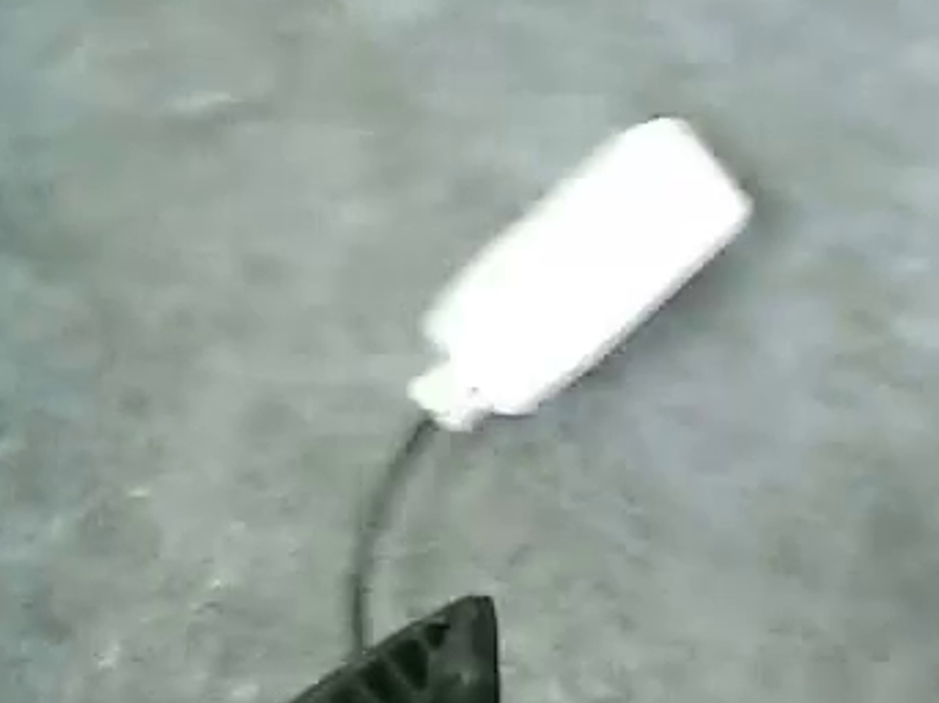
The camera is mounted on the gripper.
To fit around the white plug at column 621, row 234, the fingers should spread 1.1 inches.
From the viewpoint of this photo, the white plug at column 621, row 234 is 7.9 inches away.
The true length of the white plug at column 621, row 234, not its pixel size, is 2.5 inches.
